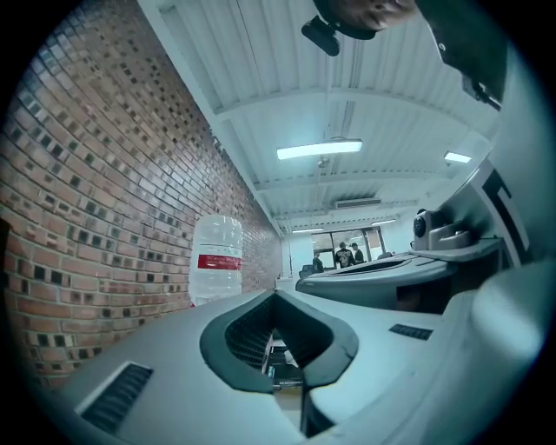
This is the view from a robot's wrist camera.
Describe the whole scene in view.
A fisheye view shows an indoor room with a patterned brick wall on the left and a white ribbed ceiling with lit fixtures. A large clear plastic bottle with a red band stands near the wall, with grey surfaces and a dark-rimmed opening in the foreground. A few people are by the windows at the far end, and part of a person is visible at the top edge.
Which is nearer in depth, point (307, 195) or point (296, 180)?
point (296, 180)
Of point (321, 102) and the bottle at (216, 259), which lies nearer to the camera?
the bottle at (216, 259)
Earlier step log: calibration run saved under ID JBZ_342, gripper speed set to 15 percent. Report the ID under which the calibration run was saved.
The calibration run was saved under ID JBZ_342.
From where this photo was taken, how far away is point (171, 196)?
~0.72 m
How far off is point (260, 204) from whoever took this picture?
~2.93 m
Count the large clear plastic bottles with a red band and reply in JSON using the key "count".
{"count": 1}
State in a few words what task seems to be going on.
Unclear; possibly setting up the gripper
